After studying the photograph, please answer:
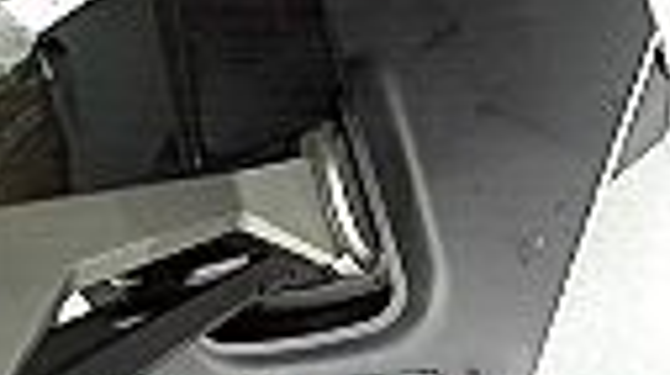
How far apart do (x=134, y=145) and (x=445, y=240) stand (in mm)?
355

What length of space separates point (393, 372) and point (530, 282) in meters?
0.157

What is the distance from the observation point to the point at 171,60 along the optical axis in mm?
535

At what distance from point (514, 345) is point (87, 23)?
0.563 metres

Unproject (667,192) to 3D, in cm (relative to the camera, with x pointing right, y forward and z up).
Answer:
(42.8, 62.3, -0.7)

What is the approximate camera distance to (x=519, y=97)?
17.29 inches

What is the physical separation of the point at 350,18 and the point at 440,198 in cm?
19.7

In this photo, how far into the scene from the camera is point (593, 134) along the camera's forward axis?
0.423 meters

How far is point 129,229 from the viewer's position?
0.217 meters

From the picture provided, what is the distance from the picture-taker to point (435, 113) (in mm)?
457

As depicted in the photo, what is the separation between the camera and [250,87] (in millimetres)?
513

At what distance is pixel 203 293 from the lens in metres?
0.261

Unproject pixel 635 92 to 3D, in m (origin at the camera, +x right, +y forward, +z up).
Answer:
(0.255, 0.411, 0.081)

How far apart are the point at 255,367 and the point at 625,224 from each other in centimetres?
51.9

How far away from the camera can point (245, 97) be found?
0.516 m

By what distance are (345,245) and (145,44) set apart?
33.8 centimetres

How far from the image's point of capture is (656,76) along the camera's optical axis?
1.368 ft

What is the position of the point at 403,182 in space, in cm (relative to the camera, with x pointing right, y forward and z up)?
(6.6, 46.1, 0.5)
